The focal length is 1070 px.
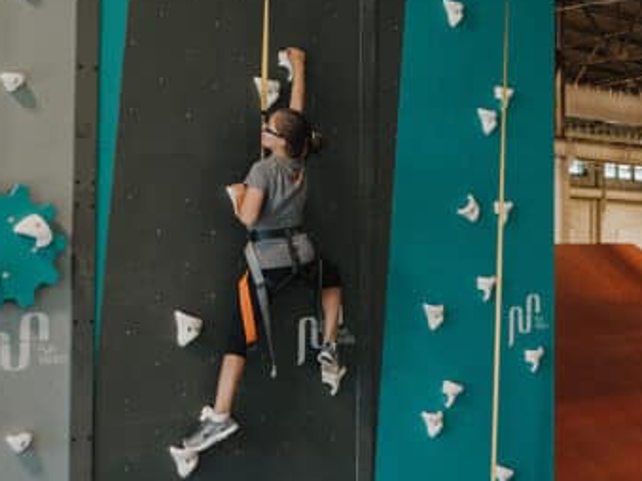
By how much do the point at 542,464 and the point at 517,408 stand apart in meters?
0.25

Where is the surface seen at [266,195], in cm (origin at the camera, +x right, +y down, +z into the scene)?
(-15, -12, 300)

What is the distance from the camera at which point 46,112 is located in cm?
280

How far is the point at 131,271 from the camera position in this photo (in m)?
2.93

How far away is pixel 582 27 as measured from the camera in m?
18.1

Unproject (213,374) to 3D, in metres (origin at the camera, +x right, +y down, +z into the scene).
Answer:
(-0.30, 0.38, 3.06)

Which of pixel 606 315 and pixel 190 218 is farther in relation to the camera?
pixel 606 315

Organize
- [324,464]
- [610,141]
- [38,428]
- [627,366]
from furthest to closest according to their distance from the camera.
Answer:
1. [610,141]
2. [627,366]
3. [324,464]
4. [38,428]

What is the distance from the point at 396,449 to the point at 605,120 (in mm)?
16572

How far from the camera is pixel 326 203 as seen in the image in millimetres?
3330

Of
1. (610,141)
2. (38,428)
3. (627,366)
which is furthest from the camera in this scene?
(610,141)

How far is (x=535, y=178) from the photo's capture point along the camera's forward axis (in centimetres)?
392

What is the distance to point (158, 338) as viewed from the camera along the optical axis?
9.74 feet

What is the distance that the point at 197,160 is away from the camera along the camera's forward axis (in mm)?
3040

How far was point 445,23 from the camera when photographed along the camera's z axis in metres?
3.65

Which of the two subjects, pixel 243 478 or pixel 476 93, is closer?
pixel 243 478

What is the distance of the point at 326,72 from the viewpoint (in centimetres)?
333

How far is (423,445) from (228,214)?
3.56 ft

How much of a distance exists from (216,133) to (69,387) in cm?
80

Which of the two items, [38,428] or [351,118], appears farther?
[351,118]

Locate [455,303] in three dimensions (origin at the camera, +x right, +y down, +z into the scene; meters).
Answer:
(0.47, 0.22, 3.68)

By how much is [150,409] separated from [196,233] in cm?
49

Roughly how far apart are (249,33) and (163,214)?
594mm
